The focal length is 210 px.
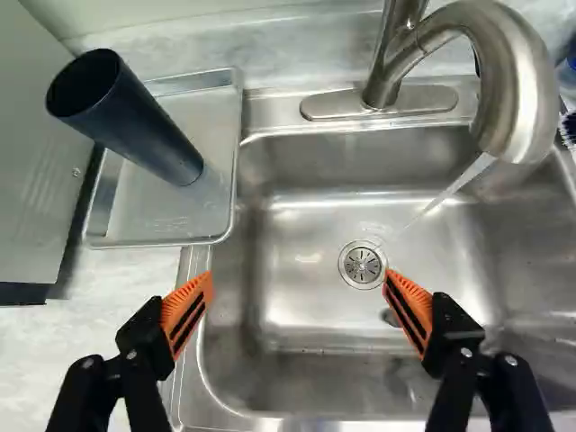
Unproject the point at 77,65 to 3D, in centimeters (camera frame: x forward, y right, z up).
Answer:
(21.9, -23.2, 17.0)

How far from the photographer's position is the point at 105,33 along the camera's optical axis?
0.345 meters

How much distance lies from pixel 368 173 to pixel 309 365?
406 millimetres

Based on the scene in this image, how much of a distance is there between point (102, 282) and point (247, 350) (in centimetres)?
25.8

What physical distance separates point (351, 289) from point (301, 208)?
22.1cm

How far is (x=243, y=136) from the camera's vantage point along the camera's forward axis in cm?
37.8

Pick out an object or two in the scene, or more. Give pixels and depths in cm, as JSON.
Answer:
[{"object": "metal tray", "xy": [170, 231], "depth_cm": 33.0}, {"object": "faucet", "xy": [516, 82], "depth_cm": 12.7}, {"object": "dark blue cup", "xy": [135, 122], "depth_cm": 22.8}, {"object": "steel sink", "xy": [298, 338], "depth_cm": 44.9}]

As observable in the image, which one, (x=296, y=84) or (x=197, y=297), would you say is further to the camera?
(x=296, y=84)

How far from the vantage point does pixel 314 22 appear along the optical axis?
0.325 m

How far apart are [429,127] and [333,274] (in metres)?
0.337

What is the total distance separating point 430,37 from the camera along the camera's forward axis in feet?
0.654

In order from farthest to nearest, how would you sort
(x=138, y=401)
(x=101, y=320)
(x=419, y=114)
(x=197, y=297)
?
(x=419, y=114), (x=101, y=320), (x=197, y=297), (x=138, y=401)

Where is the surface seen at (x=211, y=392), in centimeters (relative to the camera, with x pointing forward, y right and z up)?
(26.9, -10.8, -21.2)

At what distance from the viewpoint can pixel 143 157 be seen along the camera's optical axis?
0.266 m

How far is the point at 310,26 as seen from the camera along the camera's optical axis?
0.330 m

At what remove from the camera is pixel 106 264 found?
330 millimetres

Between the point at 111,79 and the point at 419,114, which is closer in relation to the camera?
the point at 111,79

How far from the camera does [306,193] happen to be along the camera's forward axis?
1.728 ft
